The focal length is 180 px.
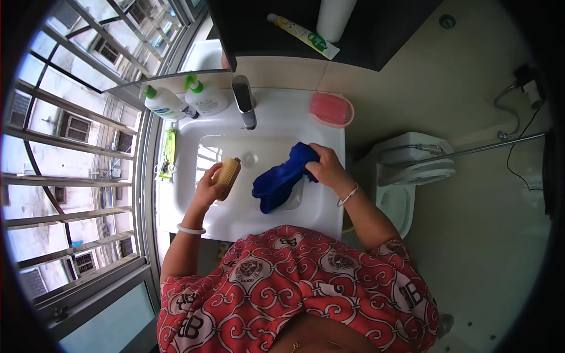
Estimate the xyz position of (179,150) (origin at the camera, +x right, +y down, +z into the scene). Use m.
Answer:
(-0.326, -0.076, 0.524)

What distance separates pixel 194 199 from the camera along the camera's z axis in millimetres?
402

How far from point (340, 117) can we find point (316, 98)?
0.088 metres

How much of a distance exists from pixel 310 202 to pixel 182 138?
46.3cm

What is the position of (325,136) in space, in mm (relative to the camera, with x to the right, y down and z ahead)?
(135, -111, 526)

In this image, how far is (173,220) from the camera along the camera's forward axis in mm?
499

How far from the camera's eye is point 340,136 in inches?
20.45

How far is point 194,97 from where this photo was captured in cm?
41.7

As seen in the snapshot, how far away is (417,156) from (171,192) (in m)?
1.006

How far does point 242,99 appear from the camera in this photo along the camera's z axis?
38.0 cm

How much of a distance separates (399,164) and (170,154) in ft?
3.344

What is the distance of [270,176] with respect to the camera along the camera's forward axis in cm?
52.4

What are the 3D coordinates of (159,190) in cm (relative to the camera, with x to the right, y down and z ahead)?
(-40.0, 5.7, 50.5)

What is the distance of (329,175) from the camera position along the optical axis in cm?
35.5

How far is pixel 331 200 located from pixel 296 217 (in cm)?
11.9

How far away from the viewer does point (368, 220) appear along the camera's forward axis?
1.153ft

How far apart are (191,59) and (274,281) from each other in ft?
2.389

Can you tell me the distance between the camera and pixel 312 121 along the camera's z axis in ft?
1.697
